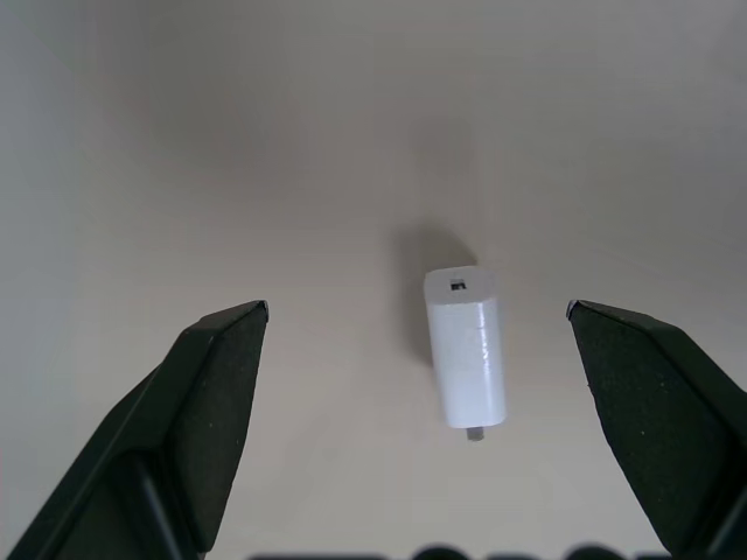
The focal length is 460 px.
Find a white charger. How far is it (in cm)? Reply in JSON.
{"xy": [460, 294], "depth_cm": 14.3}
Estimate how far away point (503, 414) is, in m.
0.154
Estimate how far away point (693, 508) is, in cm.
6.5
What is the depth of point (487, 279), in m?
0.147
